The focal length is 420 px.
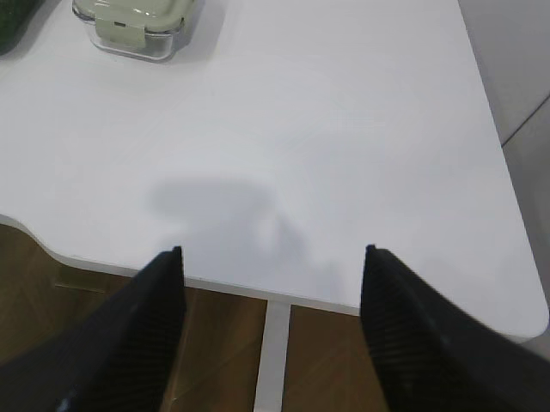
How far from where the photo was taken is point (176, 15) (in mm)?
407

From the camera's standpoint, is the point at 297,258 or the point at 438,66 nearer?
the point at 297,258

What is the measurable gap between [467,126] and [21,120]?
1.508ft

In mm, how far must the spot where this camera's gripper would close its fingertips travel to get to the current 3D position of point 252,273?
219

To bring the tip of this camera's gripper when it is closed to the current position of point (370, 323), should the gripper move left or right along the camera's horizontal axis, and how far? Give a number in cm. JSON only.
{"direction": "right", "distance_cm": 2.6}

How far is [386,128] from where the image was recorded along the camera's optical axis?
463mm

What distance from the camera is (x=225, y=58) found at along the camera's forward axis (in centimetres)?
47.1

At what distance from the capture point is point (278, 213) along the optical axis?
37.2cm

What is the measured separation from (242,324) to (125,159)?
787 mm

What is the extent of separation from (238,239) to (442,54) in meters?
0.398

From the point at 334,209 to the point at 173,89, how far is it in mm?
202

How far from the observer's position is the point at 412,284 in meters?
0.096

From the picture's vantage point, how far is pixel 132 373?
80mm

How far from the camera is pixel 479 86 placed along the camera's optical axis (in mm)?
541

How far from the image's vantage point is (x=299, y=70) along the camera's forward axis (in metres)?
0.487

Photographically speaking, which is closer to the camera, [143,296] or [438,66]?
[143,296]

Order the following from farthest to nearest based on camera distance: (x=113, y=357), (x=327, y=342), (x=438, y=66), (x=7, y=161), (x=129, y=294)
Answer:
1. (x=327, y=342)
2. (x=438, y=66)
3. (x=7, y=161)
4. (x=129, y=294)
5. (x=113, y=357)

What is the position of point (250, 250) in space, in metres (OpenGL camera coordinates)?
(-0.022, -0.049, -0.347)

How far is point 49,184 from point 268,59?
268mm

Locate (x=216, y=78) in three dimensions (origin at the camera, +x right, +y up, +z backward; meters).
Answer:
(-0.064, 0.120, -0.451)

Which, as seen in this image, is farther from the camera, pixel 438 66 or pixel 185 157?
pixel 438 66

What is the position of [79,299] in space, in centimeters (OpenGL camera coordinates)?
(-47.3, -26.1, -102.0)

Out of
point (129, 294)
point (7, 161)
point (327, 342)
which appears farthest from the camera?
point (327, 342)

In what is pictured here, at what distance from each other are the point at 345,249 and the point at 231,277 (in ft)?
0.337

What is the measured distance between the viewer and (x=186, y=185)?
369 millimetres

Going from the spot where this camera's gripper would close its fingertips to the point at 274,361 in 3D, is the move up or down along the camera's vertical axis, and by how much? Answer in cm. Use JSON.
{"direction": "down", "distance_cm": 38.9}

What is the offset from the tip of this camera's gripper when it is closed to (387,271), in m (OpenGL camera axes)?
(0.028, 0.006, 0.019)
